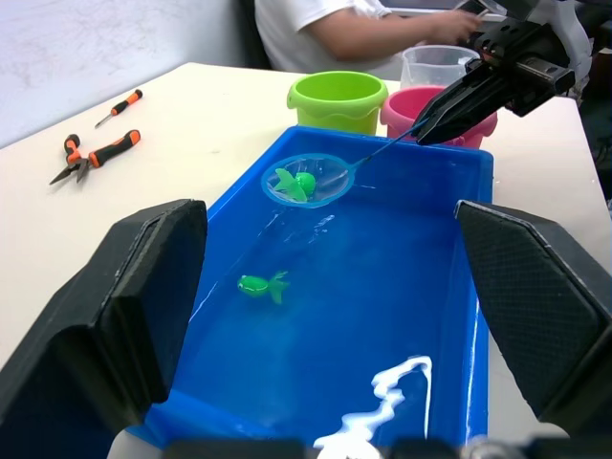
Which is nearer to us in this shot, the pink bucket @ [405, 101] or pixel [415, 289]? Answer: Closer: pixel [415, 289]
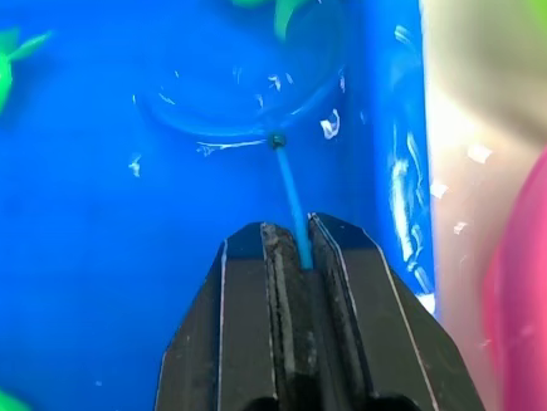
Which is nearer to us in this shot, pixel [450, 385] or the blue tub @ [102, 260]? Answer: Closer: pixel [450, 385]
